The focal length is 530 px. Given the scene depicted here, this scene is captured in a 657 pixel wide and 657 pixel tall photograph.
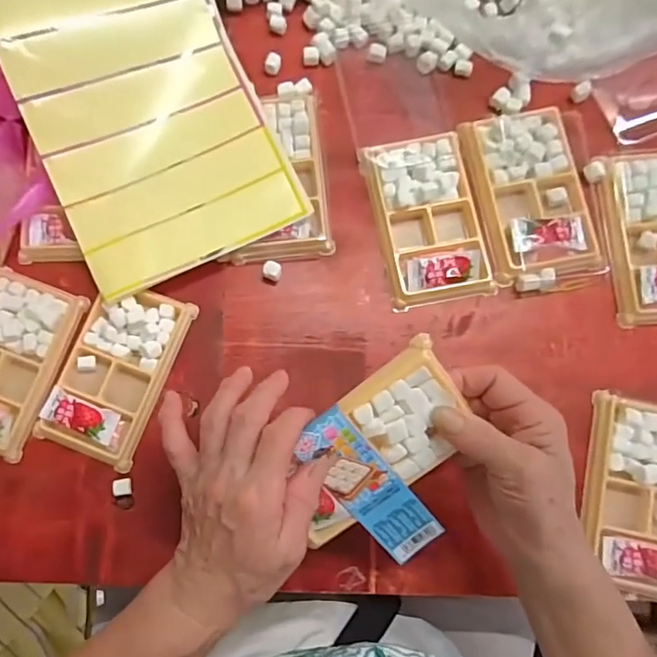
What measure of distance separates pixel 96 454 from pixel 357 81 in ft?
1.251

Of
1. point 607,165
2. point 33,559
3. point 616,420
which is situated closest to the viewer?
point 33,559

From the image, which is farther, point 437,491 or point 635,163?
point 635,163

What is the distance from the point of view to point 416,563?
383 millimetres

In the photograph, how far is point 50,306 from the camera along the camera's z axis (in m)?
0.391

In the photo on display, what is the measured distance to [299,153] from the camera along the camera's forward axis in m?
0.451

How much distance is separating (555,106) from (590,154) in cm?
5.5

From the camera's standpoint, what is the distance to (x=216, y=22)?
456 mm

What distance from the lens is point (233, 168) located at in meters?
0.431

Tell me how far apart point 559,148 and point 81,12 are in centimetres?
38.8

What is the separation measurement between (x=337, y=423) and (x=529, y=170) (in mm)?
277

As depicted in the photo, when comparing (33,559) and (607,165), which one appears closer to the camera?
(33,559)

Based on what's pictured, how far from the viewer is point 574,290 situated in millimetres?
451

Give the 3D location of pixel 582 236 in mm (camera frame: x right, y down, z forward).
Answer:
(188, -66, 453)

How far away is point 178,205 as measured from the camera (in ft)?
1.388

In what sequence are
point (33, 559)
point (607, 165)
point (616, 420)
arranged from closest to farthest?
point (33, 559) < point (616, 420) < point (607, 165)

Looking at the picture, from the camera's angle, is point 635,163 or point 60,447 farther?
point 635,163

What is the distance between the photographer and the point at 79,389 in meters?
0.388

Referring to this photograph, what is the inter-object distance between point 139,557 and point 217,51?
1.342ft

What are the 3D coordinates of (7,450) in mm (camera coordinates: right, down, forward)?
(-246, 93, 365)

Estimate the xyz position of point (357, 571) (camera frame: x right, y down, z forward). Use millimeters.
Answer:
(18, 177, 375)

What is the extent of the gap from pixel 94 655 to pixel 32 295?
0.266m

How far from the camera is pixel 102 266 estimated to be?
400 mm
